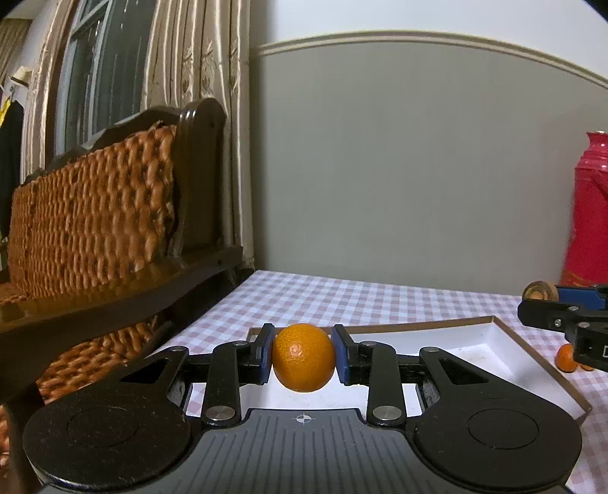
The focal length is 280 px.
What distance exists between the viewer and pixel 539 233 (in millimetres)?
462

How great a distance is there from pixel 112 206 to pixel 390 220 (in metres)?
0.635

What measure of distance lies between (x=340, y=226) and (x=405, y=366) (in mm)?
539

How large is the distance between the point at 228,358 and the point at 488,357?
0.357 meters

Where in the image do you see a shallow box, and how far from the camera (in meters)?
(490, 342), 0.320 meters

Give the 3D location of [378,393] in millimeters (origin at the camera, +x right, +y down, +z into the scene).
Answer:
(20, 36, 71)

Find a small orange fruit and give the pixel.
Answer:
(566,357)

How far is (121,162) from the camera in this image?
54.4 cm

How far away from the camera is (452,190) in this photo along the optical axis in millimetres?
514

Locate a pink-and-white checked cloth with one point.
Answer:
[342, 300]

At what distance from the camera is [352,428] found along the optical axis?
0.183 ft

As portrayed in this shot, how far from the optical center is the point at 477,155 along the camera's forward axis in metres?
0.475

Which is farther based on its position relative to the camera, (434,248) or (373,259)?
(373,259)

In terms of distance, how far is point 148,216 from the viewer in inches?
20.01

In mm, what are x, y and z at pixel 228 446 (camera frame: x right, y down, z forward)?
(-16, 39, 49)

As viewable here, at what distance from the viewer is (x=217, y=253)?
544 millimetres

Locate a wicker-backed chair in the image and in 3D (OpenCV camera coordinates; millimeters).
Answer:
(95, 220), at (-534, -106, 576)

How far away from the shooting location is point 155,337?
472mm

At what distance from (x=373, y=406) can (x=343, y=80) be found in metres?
0.631

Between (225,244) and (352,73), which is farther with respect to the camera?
(225,244)

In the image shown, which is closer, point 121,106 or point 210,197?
point 210,197
